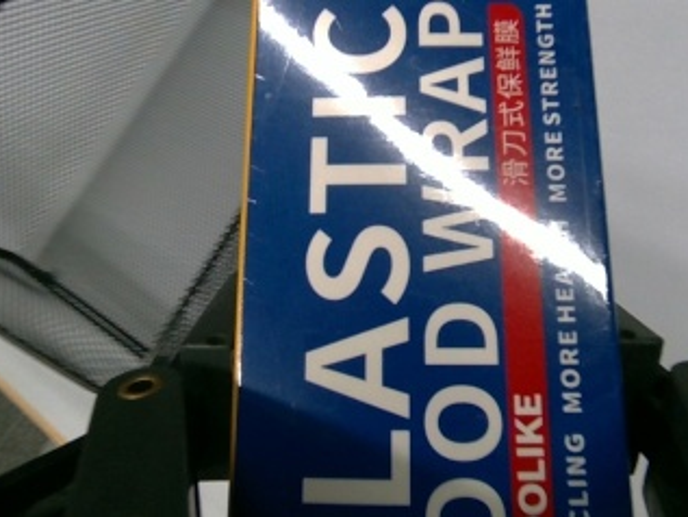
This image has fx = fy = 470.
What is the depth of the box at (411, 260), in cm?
7.1
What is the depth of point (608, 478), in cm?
6.4
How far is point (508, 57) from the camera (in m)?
0.076
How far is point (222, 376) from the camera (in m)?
0.075
